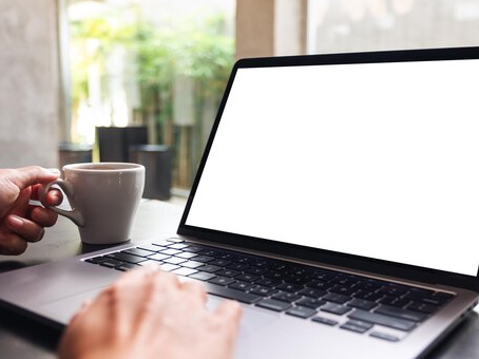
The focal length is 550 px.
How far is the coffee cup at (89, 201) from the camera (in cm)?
75.5
